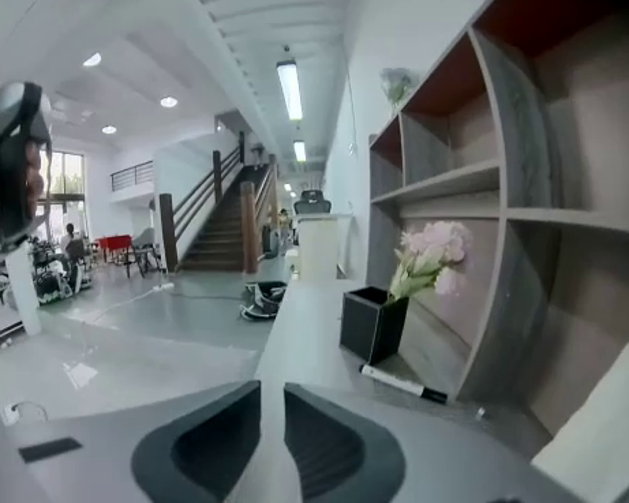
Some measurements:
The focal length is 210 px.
Depth comparison between the spot at (441, 314) and the spot at (198, 303): which is farther? The spot at (198, 303)
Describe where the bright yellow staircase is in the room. The staircase toward the back of the room is dark brown, not bright yellow.
Report the depth value at the vase located at (375, 323). Roughly is fine. 33 centimetres
For this image, determine the depth of the spot at (441, 158). Roughly is fine. 49 centimetres
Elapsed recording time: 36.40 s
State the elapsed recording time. 36.40 s
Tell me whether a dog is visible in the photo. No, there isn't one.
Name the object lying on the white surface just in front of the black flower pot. a marker pen
